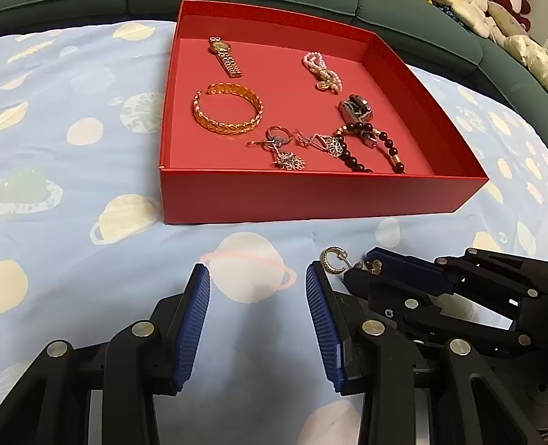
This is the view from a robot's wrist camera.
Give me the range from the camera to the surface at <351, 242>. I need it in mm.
191 mm
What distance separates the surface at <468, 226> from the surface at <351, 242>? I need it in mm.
135 mm
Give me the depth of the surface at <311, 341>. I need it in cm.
15.2 cm
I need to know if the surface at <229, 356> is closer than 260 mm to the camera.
Yes
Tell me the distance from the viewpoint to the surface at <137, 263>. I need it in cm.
14.8 cm
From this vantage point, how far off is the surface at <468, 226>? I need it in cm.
23.3 cm
